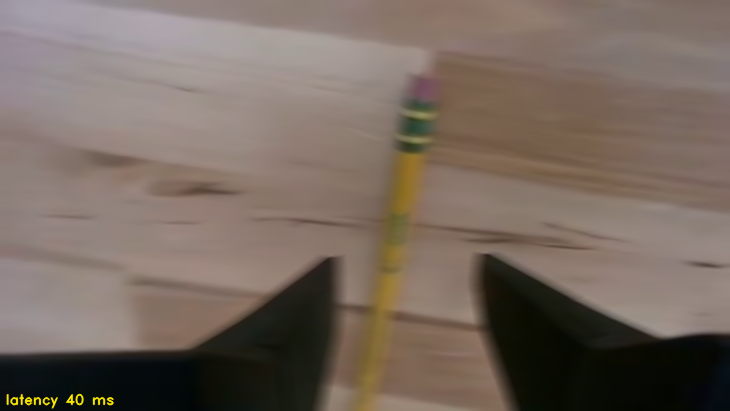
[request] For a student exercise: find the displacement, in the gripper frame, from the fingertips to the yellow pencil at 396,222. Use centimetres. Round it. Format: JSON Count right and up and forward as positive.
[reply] {"right_cm": 0, "up_cm": 1, "forward_cm": 1}
